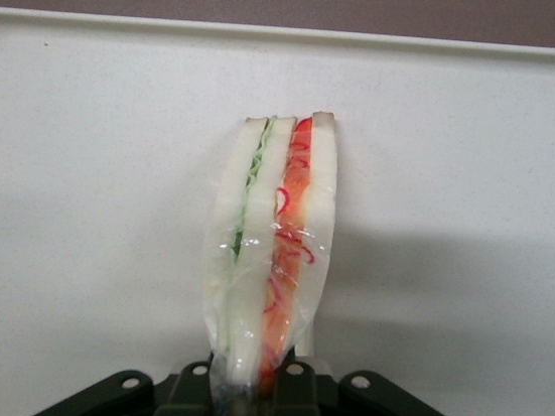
Measure the wrapped sandwich at pixel (271, 260) to the point at (71, 68), straight line. 16.2 cm
I need the actual distance from the point at (487, 187) to the point at (492, 217), not the on-screen one. 1.7 cm
What's the depth to the wrapped sandwich at pixel (271, 260)? 14.4 cm
Distance, the point at (497, 405) to the point at (491, 29)? 21.3 cm
Report the depth value at the point at (71, 68). 21.6 cm
How far is the point at (518, 74) from where the picture was taken? 20.2 cm
